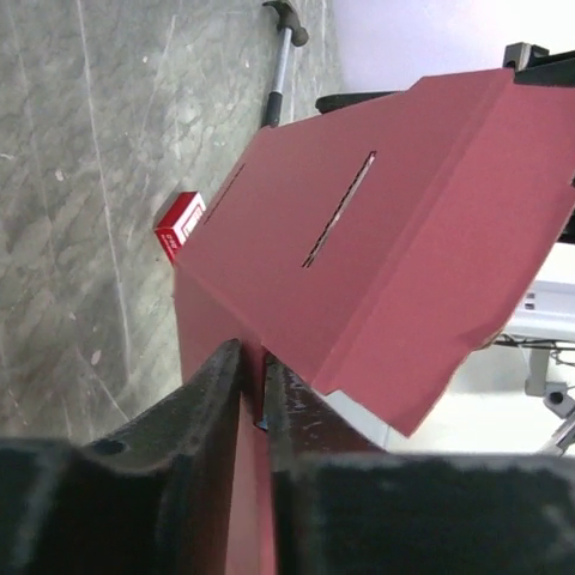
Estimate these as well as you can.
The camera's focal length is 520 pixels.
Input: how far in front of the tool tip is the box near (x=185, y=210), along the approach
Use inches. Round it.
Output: 6
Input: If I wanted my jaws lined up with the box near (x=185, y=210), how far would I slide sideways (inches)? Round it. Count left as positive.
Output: +2
